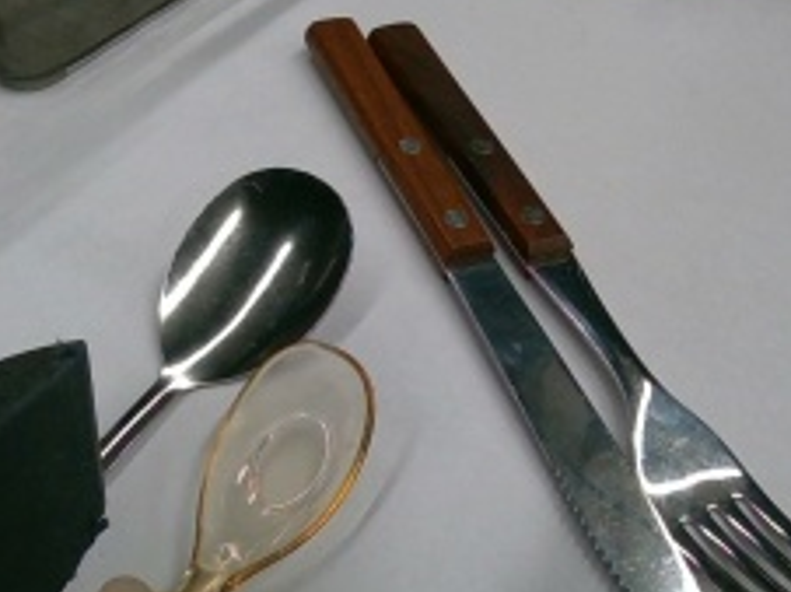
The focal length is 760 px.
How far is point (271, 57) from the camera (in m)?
0.230
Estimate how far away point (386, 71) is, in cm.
22.0
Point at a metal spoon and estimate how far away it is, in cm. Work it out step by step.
Position in the image: (239, 271)
Endpoints: (167, 274), (257, 364)
Size in the image = sqrt((257 - 167)**2 + (364 - 274)**2) = 127 px
True size ~ 2.8 cm
Distance = focal length * true size / size in the image = 760 * 2.8 / 127 = 16.8 cm
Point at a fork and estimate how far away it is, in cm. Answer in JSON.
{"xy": [638, 408], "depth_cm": 15.9}
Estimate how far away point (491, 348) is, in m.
0.164
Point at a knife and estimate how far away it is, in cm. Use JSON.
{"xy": [498, 320], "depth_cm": 16.7}
